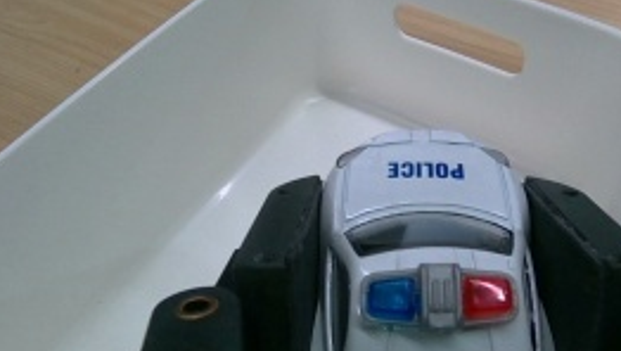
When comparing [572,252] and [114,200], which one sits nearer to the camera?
[572,252]

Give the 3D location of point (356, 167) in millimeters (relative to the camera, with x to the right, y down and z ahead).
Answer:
(9, -2, 95)

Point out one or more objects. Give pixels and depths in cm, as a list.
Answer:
- toy police car (434, 307): 7.3 cm
- white bin (55, 200): 23.0 cm

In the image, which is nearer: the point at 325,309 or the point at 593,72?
the point at 325,309

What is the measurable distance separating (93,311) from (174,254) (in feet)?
0.147

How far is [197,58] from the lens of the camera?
10.10 inches

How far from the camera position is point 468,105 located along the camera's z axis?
264 millimetres

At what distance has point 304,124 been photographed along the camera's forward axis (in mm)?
313

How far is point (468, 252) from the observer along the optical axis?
0.079m

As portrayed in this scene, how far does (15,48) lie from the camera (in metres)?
0.414

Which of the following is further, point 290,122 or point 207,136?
point 290,122

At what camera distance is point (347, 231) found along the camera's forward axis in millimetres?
86

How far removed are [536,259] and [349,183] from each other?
3.6cm

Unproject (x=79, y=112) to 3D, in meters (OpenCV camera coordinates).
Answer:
(-0.093, -0.026, 0.225)

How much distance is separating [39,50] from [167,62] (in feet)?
0.700

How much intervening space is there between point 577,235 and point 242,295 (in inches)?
1.99

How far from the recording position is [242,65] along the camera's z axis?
0.278 metres

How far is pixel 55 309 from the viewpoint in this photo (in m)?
0.247
